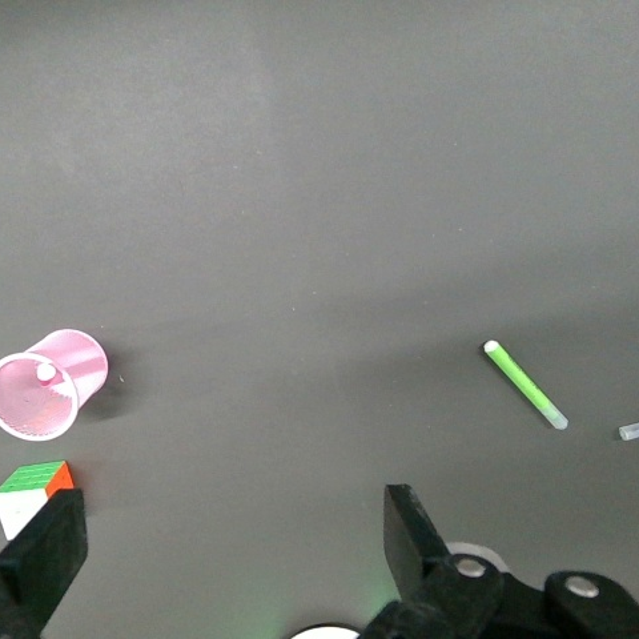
The pink cup, relative to the gripper: left side or right side? Reply in plain English.
My answer: left.
What's the distance to the pink cup from the camera position, in centimeters? Reply in plain English.
I'd say 54.3 cm.
